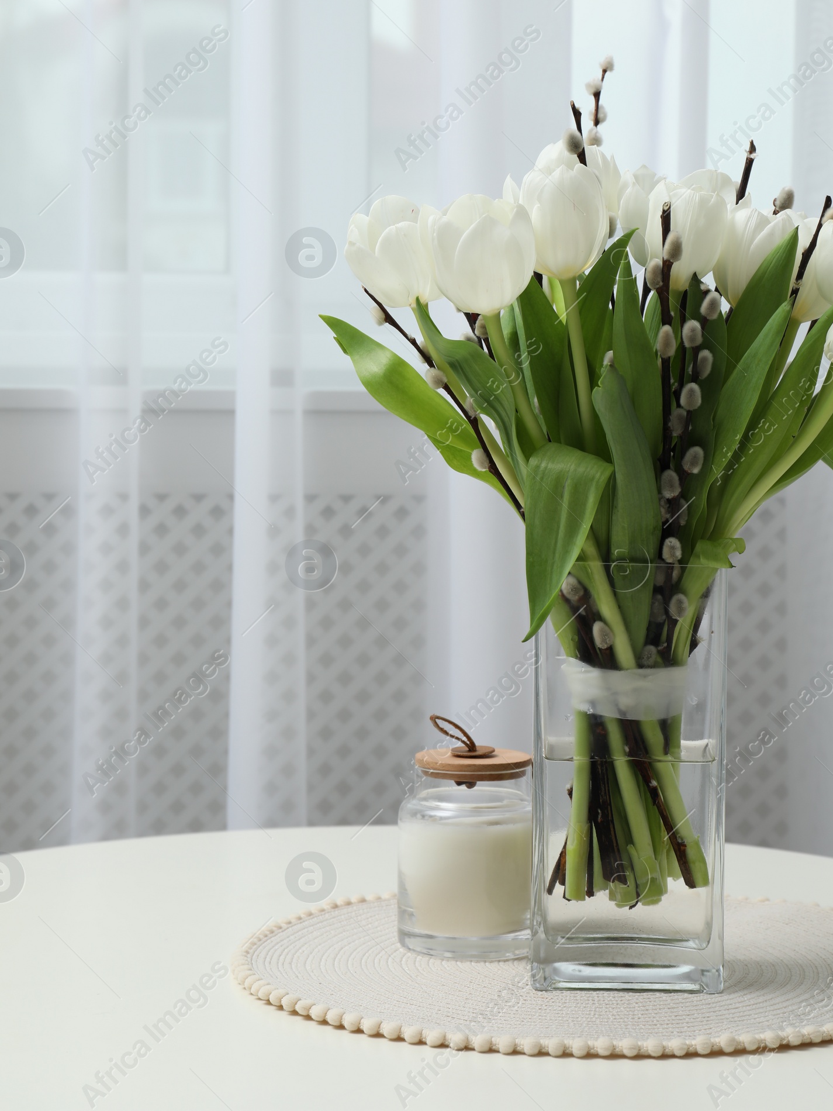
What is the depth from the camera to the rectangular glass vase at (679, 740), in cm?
175.0
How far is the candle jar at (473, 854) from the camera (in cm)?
181.2
